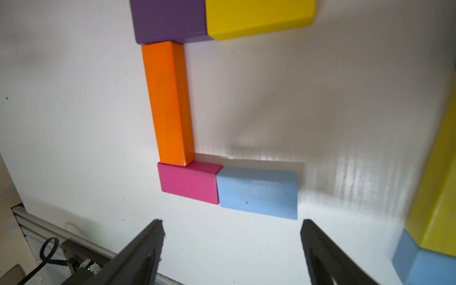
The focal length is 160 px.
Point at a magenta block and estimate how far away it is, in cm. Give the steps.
Pixel: (189, 183)
Edges: (186, 197), (191, 162)
Apparent size = √((191 − 186)² + (197 − 162)²) = 35 px
Real size ≈ 3.0 cm
Distance = focal length × real size ÷ apparent size = 160 × 3.0 ÷ 35 = 13.7 cm
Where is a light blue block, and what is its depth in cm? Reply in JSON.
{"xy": [258, 192], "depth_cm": 11.9}
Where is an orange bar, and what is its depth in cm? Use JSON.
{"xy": [168, 103], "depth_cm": 12.5}
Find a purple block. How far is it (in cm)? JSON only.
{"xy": [168, 19], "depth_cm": 10.9}
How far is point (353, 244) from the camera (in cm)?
11.7
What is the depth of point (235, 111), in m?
0.12
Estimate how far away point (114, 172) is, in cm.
19.1
